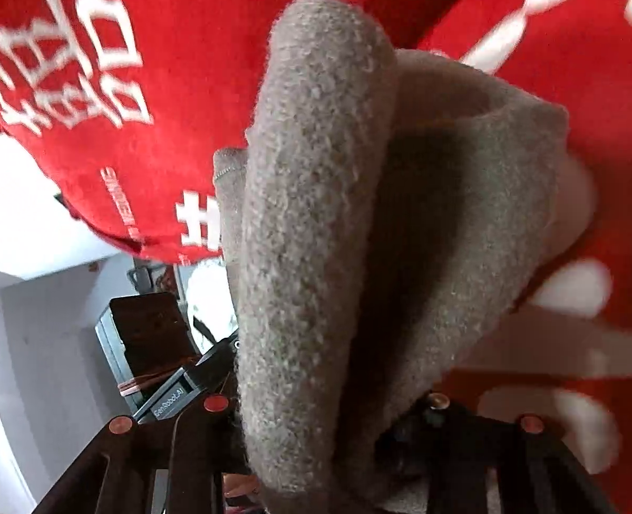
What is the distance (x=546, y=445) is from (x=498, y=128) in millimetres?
86

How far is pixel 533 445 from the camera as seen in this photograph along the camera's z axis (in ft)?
0.21

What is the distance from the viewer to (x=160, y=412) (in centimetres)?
15.2

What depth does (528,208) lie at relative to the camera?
2.48 inches

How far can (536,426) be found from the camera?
2.70 inches

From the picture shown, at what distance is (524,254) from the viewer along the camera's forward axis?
6.6 cm

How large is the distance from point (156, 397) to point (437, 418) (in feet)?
0.50

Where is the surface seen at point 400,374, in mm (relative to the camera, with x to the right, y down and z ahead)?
(22, 30, 78)

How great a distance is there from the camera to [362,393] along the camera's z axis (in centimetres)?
7.6

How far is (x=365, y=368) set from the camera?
0.08m

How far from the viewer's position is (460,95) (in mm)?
72

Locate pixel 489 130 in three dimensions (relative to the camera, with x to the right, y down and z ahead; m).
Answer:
(0.040, -0.030, 0.064)

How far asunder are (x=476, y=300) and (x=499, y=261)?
1.1 cm

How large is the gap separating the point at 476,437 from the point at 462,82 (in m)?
0.10

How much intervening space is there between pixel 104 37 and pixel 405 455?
1.255 ft

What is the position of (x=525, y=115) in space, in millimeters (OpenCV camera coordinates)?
(49, -33, 59)

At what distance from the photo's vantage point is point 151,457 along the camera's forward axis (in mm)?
64

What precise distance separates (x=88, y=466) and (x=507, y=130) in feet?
0.41
